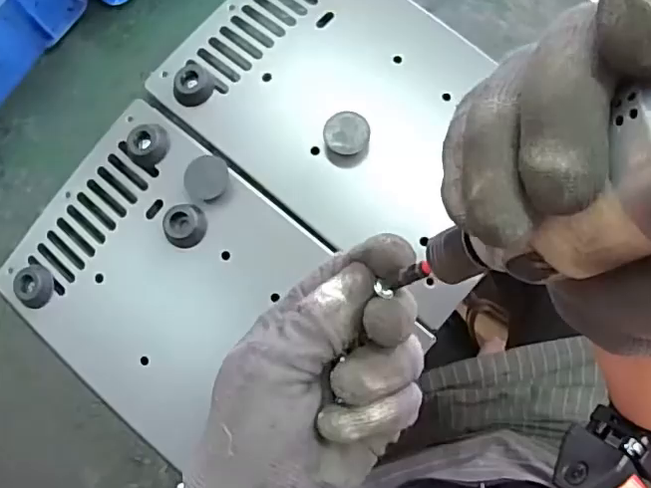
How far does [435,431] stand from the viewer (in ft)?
1.689

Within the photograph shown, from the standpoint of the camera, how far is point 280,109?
0.354 m

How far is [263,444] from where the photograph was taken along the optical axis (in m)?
0.222

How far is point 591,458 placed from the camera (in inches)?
9.28

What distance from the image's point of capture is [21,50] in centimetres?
36.9

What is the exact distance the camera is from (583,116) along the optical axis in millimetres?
119

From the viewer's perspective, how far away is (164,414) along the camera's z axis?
32.9 cm
